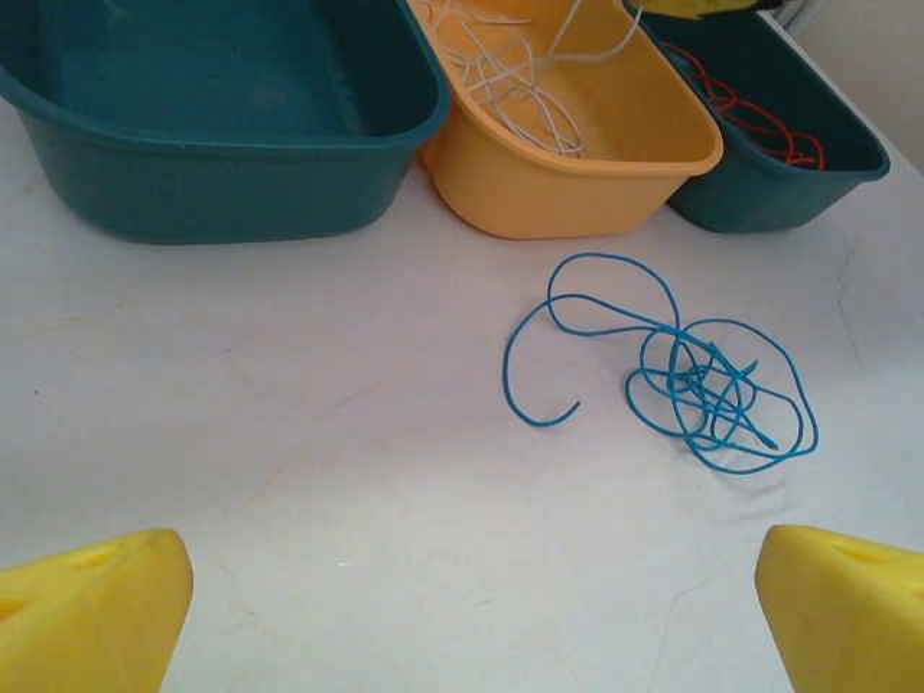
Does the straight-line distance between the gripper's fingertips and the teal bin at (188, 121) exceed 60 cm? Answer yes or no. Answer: no
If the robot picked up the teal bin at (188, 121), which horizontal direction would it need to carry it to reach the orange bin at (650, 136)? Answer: right
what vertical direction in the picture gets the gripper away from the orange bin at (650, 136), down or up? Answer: down
